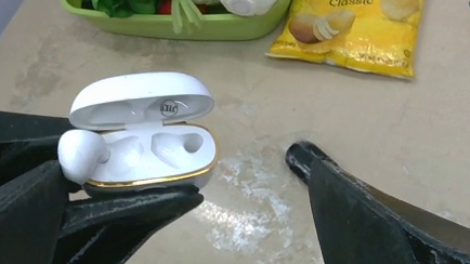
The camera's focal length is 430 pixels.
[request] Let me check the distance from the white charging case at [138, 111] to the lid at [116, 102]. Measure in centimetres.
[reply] 1.1
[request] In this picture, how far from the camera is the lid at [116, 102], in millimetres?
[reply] 148
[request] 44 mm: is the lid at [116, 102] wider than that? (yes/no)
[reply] No
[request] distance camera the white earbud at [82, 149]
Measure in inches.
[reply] 5.7
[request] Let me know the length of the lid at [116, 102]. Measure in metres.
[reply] 0.049
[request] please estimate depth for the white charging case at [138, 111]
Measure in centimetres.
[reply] 15.7
